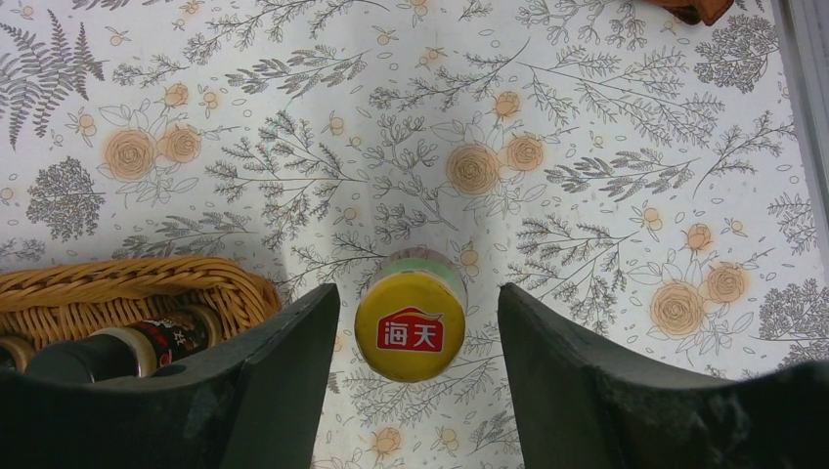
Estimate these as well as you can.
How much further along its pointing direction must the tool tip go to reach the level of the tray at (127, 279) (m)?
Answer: I'd say 0.063 meters.
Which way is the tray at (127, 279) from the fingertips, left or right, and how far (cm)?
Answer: It's 17.7 centimeters to the left.
